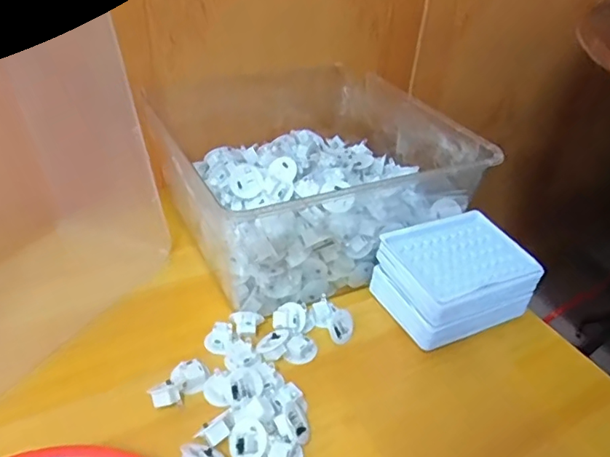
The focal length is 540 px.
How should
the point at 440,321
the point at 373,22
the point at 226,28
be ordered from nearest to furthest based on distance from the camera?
1. the point at 440,321
2. the point at 226,28
3. the point at 373,22

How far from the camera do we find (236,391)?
443 mm

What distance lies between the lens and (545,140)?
108.4 centimetres

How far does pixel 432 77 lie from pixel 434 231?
0.368 m

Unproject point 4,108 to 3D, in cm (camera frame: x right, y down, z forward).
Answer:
(-32.0, -12.8, 57.5)

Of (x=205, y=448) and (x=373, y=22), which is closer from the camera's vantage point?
(x=205, y=448)

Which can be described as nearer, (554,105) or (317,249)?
(317,249)

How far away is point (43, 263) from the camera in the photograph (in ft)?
1.941

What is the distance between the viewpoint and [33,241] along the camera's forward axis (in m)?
0.593

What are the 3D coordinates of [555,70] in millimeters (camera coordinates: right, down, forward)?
(449, -284, 968)

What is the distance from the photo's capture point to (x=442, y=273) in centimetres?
50.3

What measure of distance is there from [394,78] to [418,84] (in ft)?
0.210

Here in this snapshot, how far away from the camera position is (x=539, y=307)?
1.257 meters

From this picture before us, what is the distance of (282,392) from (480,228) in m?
0.267

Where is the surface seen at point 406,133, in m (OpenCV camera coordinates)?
(0.123, -0.115, 0.651)

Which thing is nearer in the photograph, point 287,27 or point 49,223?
point 49,223

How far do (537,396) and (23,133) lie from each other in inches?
23.01

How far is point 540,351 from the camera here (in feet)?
1.698

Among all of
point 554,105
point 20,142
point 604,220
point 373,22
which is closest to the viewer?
point 20,142

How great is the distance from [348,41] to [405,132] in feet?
0.527

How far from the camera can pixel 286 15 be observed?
68.0 centimetres

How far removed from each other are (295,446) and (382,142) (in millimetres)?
445

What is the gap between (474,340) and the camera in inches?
20.55
